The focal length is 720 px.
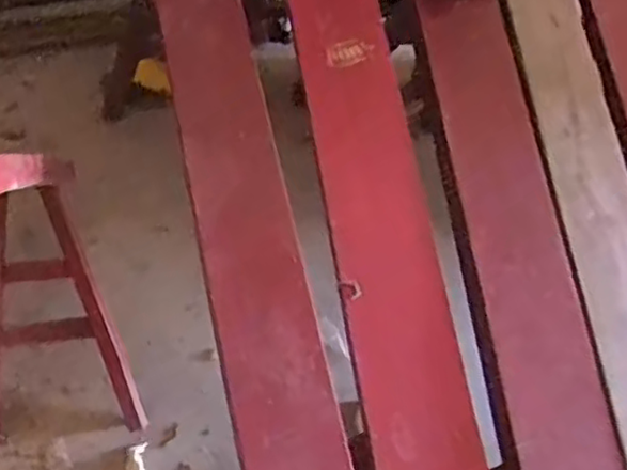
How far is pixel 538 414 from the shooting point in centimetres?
84.7

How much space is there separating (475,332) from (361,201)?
21.2 centimetres

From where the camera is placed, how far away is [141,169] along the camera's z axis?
1.531 metres

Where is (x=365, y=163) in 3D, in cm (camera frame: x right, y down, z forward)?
(6.3, -8.8, 92.3)

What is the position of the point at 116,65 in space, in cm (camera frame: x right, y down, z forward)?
(-40.8, -35.0, 148.3)

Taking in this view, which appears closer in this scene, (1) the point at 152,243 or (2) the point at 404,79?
(2) the point at 404,79

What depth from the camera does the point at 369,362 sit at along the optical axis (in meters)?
0.863

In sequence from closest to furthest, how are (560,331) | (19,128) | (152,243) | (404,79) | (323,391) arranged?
(323,391) < (560,331) < (404,79) < (152,243) < (19,128)

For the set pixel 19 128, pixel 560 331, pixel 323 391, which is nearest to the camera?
pixel 323 391

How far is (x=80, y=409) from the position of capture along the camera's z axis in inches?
48.08

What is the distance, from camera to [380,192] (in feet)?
3.001

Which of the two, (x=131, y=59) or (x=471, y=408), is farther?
(x=131, y=59)

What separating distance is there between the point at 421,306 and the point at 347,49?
0.400 metres

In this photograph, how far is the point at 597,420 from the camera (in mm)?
840

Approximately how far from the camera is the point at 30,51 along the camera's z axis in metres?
1.489

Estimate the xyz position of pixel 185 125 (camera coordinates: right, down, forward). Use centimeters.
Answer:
(-16.6, -14.1, 92.9)

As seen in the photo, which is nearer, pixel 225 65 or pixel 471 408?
pixel 471 408

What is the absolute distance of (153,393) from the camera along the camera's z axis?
1283 millimetres

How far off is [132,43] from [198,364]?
669mm

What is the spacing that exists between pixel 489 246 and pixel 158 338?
2.217 feet

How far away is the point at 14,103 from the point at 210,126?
79.1 centimetres

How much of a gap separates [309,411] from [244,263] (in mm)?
191

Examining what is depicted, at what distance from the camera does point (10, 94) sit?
150.6 centimetres
